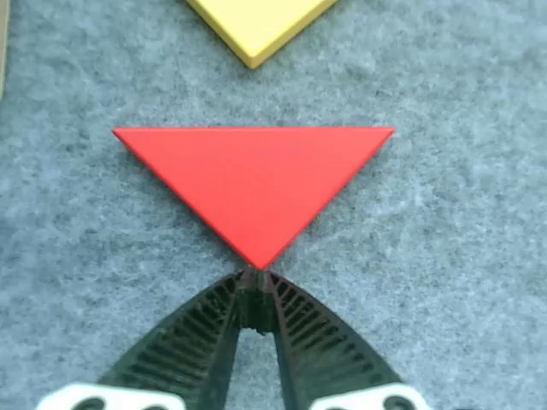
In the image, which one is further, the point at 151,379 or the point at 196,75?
the point at 196,75

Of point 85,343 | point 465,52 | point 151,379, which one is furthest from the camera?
point 465,52

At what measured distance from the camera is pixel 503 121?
0.143 m

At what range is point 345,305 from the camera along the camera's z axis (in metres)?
0.133

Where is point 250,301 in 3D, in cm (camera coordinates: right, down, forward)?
(-0.9, 2.8, 11.2)

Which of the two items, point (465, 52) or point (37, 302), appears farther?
point (465, 52)

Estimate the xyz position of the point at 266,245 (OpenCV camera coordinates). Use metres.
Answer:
(-0.005, 0.012, 0.113)

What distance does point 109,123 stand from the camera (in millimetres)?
134

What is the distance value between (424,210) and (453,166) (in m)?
0.020

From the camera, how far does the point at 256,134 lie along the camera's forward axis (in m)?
0.119

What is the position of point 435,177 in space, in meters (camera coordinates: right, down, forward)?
(0.055, -0.010, 0.139)

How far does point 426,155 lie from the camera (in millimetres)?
140

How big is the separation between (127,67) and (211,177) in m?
0.055

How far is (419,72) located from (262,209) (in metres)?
0.081

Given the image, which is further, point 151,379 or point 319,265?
point 319,265

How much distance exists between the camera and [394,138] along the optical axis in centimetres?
14.0

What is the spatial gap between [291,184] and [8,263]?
0.096m

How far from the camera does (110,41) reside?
0.137m

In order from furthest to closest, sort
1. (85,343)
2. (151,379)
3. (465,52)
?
(465,52) → (85,343) → (151,379)

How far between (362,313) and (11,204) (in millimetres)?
124

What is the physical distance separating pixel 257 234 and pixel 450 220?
72 mm

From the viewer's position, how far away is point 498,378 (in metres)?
0.133

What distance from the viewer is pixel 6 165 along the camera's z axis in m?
0.130
